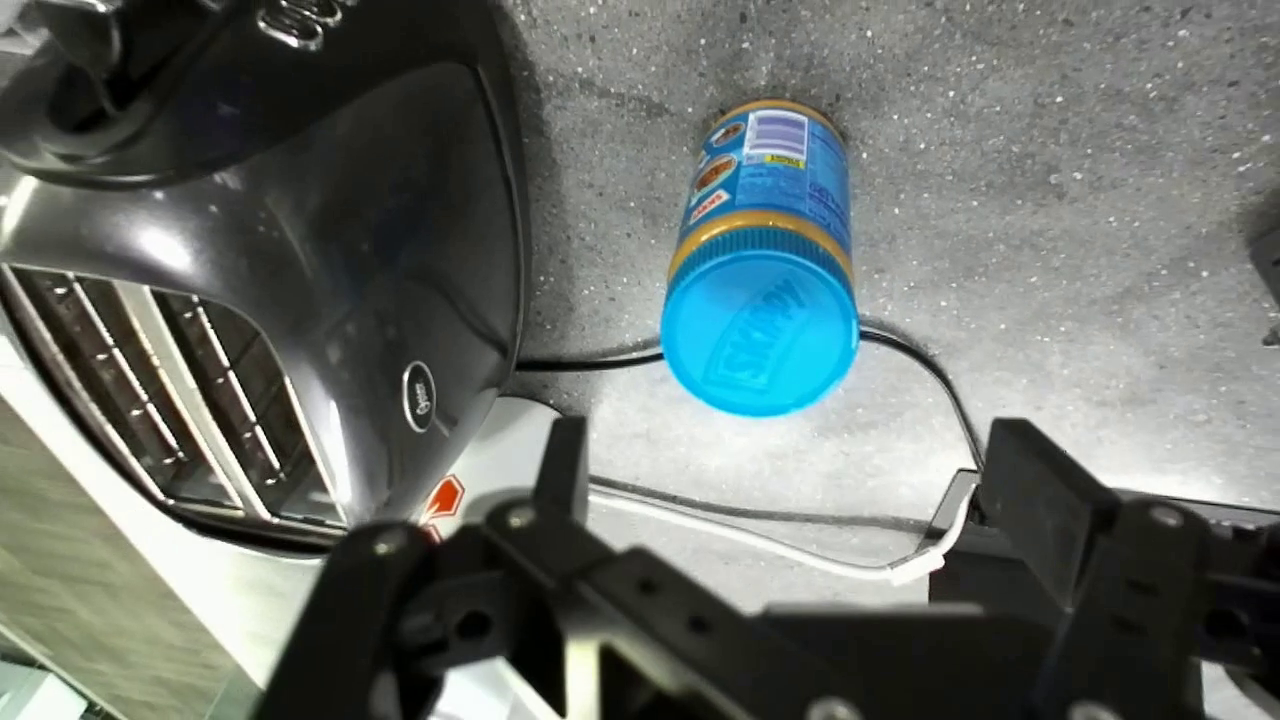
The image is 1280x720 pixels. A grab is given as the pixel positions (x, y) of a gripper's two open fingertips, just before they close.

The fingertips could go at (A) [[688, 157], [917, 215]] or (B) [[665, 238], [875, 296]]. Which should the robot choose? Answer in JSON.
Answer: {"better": "B", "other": "slips"}

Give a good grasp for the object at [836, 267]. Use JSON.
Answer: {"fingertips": [[645, 289], [877, 300]]}

